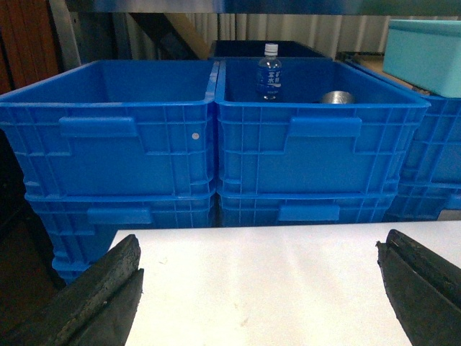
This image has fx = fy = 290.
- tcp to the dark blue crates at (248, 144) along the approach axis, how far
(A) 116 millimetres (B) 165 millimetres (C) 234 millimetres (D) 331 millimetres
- D
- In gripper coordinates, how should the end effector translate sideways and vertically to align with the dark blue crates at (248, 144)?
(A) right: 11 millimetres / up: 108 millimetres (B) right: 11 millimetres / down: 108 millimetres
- B
